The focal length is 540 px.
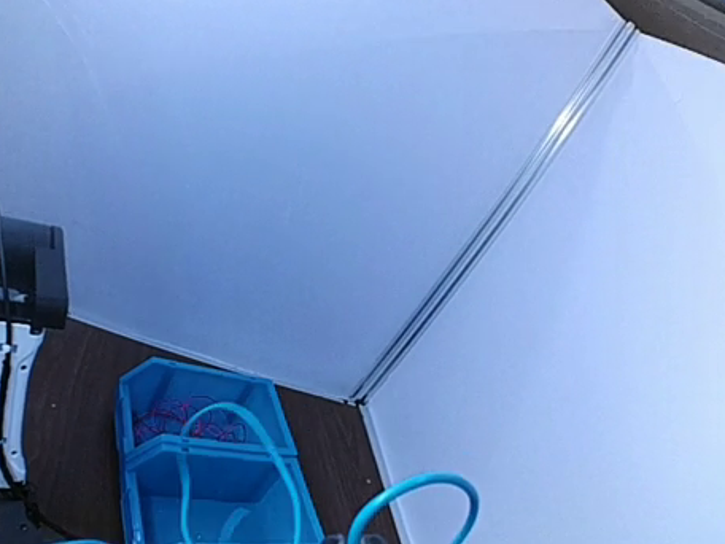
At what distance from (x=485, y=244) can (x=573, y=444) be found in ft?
1.44

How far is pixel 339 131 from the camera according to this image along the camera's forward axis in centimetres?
84.5

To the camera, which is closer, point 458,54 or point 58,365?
point 58,365

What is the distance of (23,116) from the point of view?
2.281 ft

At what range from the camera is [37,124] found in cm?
70.9

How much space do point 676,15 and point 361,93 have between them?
2880 millimetres

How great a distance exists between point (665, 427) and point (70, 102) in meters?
0.95

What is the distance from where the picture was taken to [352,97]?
2.690 ft

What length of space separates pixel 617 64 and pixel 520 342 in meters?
0.53

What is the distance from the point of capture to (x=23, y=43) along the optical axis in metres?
0.64

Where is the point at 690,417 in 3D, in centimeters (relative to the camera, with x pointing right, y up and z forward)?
(40.7, -17.9, 56.8)

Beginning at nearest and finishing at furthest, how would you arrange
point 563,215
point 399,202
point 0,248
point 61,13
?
point 0,248 < point 61,13 < point 563,215 < point 399,202

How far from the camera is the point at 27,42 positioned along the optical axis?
63.7cm

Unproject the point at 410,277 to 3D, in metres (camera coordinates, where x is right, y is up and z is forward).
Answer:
(0.094, -0.011, 1.045)

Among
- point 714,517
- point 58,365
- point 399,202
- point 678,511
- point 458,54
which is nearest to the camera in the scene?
point 714,517

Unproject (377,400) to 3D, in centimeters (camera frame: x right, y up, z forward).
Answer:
(3.3, -27.4, 113.5)

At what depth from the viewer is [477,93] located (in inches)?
33.86

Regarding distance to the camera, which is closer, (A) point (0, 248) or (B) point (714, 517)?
(A) point (0, 248)

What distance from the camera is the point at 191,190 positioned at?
84.0 cm

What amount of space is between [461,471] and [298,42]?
2.417 feet

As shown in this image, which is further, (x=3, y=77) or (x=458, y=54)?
(x=458, y=54)

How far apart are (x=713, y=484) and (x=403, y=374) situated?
0.68 m

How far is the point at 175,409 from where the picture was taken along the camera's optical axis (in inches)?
31.24
